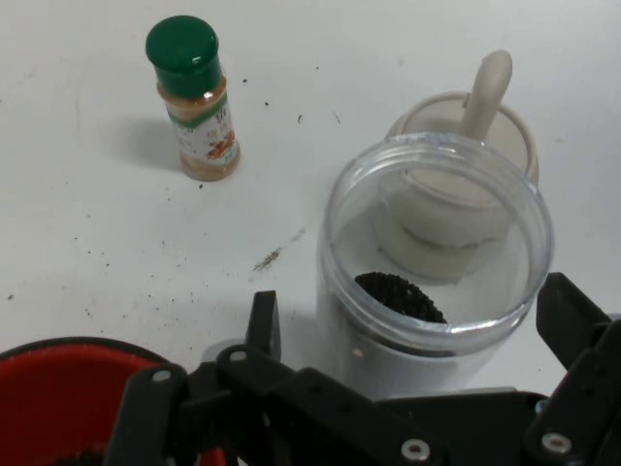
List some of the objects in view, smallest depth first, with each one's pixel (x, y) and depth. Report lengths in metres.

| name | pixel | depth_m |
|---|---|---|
| beige pestle | [493, 77] | 0.240 |
| red bowl | [59, 398] | 0.276 |
| spice bottle | [181, 49] | 0.293 |

